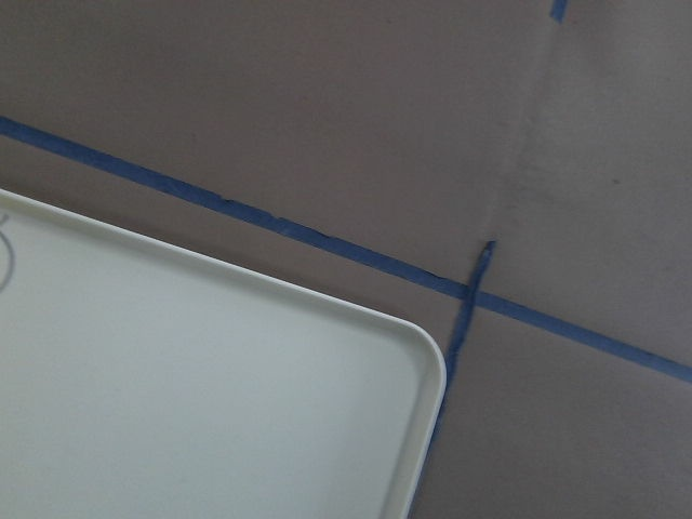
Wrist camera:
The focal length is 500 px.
Estimate the distance from the camera to the point at (652, 17). Answer in a sentence. It's 372 mm away.
Estimate the distance from the camera to the point at (366, 358). Answer in a sentence. It's 302 mm away.
Estimate the distance from the camera to the point at (222, 313). Answer in a sentence. It's 289 mm away.
Estimate the distance from the camera to the point at (556, 66). Answer in a sentence. It's 352 mm away.
